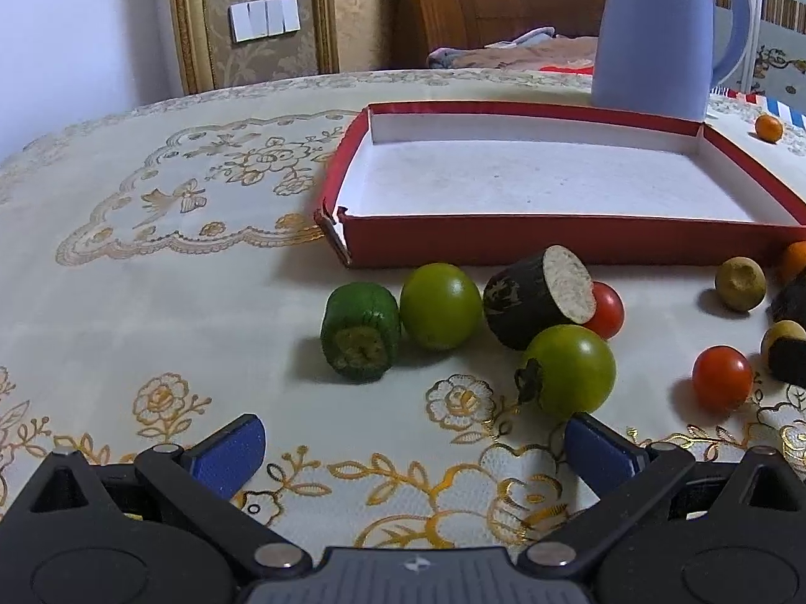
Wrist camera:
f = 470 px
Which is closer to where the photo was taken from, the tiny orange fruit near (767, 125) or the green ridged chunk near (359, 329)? green ridged chunk
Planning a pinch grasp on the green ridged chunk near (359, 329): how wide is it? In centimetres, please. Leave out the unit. 2.9
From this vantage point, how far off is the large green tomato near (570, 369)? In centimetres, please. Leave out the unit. 14.8
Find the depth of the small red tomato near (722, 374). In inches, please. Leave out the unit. 5.9
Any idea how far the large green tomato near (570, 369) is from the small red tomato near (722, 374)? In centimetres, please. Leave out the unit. 6.8
